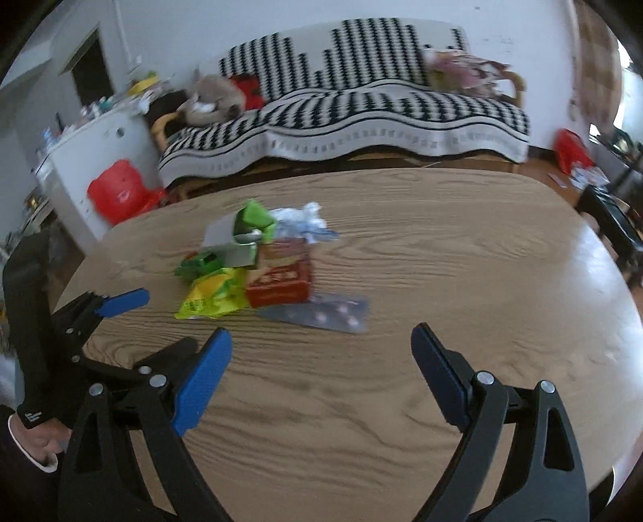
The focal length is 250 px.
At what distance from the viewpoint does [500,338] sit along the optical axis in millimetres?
176

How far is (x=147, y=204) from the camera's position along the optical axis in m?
0.937

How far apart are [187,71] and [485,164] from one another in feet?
5.989

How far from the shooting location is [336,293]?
24.9 cm

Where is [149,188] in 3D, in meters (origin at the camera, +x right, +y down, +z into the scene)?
(-1.101, -0.475, 1.232)

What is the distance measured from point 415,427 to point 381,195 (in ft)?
1.008

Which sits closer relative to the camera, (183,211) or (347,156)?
(183,211)

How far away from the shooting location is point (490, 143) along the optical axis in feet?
2.225

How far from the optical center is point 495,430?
4.3 centimetres

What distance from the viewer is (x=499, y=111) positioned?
0.613m

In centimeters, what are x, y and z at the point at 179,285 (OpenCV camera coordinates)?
(-19.9, 3.0, 30.0)

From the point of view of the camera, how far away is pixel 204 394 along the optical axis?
0.075 metres

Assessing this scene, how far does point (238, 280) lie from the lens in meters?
0.228

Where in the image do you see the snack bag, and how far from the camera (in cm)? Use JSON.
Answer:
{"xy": [213, 297], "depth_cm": 21.5}

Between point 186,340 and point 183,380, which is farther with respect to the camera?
point 186,340

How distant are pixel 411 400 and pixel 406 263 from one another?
14.5cm

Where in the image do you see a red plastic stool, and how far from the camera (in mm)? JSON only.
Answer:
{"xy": [120, 193], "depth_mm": 932}

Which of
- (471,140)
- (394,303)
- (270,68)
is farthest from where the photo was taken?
(270,68)

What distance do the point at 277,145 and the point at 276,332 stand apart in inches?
30.60
